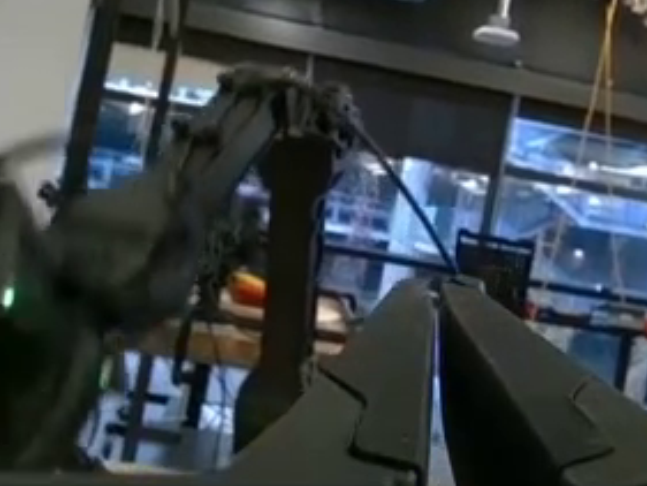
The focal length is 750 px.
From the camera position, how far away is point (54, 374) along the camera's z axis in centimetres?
33.8

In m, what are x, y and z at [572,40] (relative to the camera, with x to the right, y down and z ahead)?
(1.559, -1.267, 4.501)

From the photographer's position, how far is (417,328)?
0.286 feet

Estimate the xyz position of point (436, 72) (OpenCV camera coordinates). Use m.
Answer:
(0.704, -1.057, 4.541)

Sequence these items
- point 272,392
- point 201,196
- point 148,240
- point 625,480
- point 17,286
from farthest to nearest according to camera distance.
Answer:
point 272,392
point 201,196
point 148,240
point 17,286
point 625,480

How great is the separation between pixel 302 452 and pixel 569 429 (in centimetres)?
2.3

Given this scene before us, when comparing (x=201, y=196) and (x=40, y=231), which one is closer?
(x=40, y=231)

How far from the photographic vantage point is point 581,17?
4.494m

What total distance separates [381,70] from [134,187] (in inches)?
168.70

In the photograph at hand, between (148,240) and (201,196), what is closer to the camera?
(148,240)

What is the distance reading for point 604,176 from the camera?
15.038ft

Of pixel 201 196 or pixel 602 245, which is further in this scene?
pixel 602 245

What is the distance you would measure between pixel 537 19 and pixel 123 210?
4561 millimetres

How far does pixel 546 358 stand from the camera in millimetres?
78

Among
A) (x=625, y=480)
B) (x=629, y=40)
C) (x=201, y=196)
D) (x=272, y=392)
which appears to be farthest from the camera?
(x=629, y=40)

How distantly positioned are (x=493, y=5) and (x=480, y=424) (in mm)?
4782

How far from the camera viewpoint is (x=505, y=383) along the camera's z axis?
0.241 ft

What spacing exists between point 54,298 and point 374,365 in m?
0.287

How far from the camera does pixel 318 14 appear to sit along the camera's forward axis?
4.516 m

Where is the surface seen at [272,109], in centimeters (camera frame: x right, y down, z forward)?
(-3.3, -9.1, 50.6)

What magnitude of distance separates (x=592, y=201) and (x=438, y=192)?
986 millimetres

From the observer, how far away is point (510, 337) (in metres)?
0.084

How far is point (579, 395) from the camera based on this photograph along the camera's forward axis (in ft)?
0.229
